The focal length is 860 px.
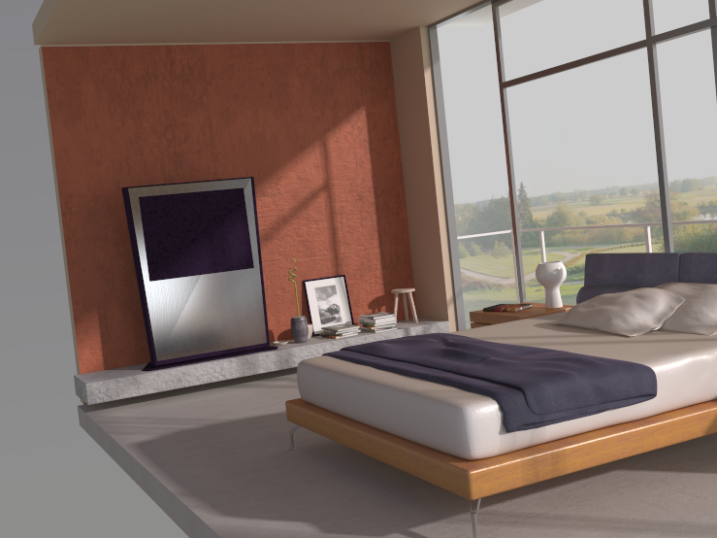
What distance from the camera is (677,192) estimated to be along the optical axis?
24.1 m

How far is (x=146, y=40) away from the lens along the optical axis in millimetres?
7572

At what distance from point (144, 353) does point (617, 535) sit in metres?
5.09

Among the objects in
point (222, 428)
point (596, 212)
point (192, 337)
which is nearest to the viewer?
point (222, 428)

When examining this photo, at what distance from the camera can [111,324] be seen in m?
7.58

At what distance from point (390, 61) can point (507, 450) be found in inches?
231

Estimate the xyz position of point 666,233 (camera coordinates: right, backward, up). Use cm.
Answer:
(215, -618, 25)

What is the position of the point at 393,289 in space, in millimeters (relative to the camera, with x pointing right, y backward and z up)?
(349, -8748, -210)

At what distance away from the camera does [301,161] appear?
27.7ft

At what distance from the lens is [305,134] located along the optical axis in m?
8.45

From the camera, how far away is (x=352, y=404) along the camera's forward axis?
4612 millimetres

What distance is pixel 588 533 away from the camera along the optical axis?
367cm

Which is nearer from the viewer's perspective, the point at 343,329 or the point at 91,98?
the point at 91,98

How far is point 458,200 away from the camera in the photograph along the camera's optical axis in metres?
25.3

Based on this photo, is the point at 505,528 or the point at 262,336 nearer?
the point at 505,528

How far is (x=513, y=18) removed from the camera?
24.5 meters

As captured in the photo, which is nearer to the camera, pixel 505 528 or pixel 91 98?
pixel 505 528

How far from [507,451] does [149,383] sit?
13.5ft

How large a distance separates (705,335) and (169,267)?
4.38 metres

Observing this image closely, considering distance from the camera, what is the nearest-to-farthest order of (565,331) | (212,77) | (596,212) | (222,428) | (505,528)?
(505,528) → (565,331) → (222,428) → (212,77) → (596,212)

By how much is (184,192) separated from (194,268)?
26.5 inches

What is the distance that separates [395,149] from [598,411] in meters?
5.31

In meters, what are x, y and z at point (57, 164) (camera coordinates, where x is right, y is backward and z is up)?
(-2.62, -7.35, 0.91)
